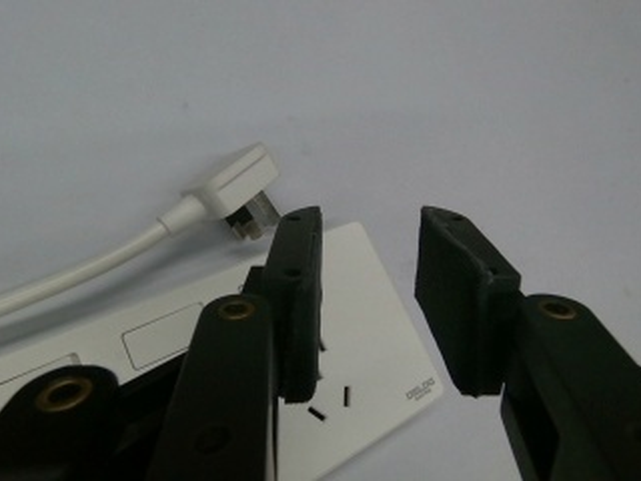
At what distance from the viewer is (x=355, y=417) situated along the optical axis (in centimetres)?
16.6

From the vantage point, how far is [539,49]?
31.4 cm

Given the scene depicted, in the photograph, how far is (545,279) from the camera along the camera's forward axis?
24.3 centimetres

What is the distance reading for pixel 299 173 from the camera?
0.223m

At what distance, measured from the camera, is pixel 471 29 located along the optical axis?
299 mm

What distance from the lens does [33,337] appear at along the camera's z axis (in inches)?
6.71

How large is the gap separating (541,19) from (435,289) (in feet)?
1.066

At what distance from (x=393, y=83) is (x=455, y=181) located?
7.1 centimetres

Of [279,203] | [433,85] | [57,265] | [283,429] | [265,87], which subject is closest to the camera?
[283,429]

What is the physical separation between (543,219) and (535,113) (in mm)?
81

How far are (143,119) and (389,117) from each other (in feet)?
0.432

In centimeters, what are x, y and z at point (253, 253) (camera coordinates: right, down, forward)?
(-3.1, 0.6, 20.5)

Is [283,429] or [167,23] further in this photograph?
[167,23]

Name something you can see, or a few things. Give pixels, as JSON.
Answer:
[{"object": "white power strip", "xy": [167, 351]}]

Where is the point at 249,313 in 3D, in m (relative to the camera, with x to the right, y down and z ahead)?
(-0.012, 0.012, 0.074)

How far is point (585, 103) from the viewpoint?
309 millimetres

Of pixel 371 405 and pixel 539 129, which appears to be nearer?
pixel 371 405

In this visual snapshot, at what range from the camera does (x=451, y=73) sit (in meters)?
0.278
